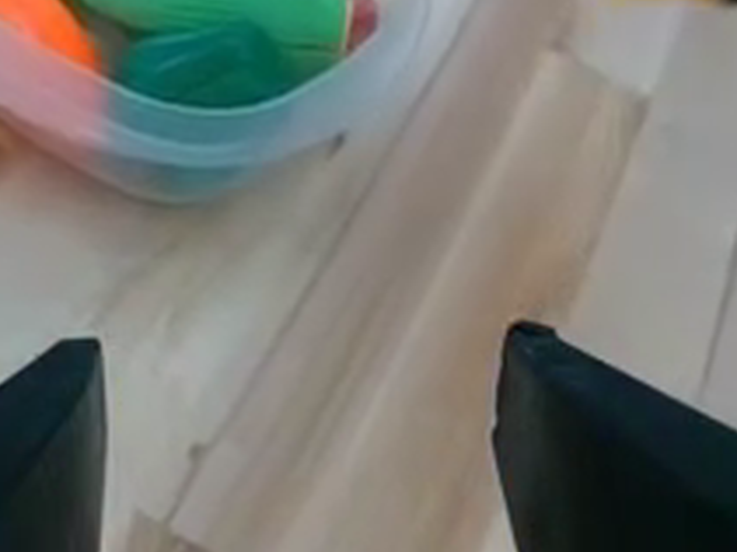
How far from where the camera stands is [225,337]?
33.6cm

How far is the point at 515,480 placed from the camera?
10.5 centimetres

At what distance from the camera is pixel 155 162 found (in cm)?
33.7

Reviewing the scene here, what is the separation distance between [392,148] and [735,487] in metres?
0.333

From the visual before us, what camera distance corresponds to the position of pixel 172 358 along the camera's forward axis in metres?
0.325

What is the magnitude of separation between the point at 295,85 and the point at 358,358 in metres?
0.087

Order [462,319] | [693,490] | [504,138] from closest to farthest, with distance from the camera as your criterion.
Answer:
[693,490] < [462,319] < [504,138]

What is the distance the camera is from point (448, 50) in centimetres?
44.8

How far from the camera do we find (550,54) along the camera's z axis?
46.4cm

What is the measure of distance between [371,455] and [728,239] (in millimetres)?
173

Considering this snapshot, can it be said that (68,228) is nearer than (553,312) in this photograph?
Yes

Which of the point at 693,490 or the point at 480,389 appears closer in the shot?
the point at 693,490

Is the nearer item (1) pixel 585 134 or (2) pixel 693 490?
(2) pixel 693 490

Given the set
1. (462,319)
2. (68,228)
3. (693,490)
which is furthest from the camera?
(462,319)

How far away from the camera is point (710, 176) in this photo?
17.50 inches

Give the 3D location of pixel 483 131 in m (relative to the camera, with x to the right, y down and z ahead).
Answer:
(0.041, -0.054, 0.424)

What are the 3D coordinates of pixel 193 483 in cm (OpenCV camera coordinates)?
(-4.7, 5.5, 30.4)

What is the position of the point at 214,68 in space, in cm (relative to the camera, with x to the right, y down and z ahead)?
(-4.7, -6.3, 33.7)

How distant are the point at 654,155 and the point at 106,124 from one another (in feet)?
0.719

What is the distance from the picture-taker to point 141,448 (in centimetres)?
30.5

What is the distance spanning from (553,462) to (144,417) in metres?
0.230

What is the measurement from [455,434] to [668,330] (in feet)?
0.303

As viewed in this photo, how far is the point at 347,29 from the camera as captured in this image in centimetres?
36.9
